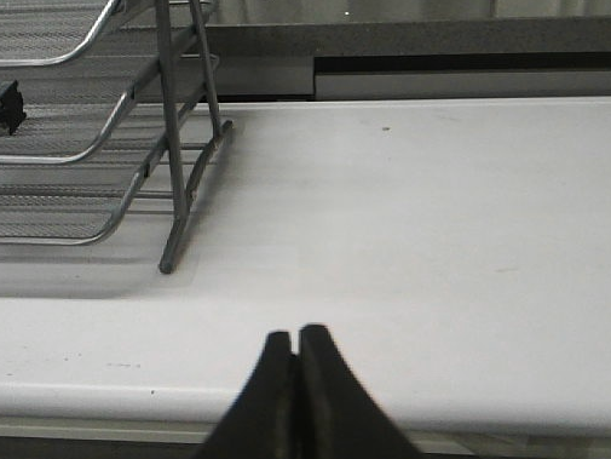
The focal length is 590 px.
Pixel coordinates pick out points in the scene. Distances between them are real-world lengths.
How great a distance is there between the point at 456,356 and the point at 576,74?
18.64 inches

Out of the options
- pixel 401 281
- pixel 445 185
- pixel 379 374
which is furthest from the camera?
pixel 445 185

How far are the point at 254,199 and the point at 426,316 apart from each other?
0.667ft

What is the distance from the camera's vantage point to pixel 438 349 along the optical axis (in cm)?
36.6

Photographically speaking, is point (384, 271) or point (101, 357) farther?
point (384, 271)

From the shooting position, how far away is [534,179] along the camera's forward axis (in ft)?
1.782

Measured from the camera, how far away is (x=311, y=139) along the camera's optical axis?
63.2 cm

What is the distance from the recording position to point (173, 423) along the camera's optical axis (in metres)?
0.348

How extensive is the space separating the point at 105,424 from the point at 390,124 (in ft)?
1.436

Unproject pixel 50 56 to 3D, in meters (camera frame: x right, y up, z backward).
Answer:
(-0.155, 0.105, -0.358)

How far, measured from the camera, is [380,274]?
0.431 metres

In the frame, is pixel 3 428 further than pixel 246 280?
No

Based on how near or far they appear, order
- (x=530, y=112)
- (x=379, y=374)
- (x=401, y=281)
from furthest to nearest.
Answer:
(x=530, y=112)
(x=401, y=281)
(x=379, y=374)

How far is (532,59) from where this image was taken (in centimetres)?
68.8

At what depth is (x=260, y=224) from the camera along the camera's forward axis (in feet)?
1.617

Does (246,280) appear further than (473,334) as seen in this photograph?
Yes

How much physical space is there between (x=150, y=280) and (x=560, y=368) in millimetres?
275

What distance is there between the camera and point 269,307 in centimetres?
40.3

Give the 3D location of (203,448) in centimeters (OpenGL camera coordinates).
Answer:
(-1.2, -2.7, -7.3)

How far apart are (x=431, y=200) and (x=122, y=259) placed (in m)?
0.261

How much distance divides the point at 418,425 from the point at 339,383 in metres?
0.261

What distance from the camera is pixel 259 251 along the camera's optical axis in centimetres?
46.1

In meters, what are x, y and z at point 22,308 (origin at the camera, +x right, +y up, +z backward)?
(-0.194, -0.054, -0.409)
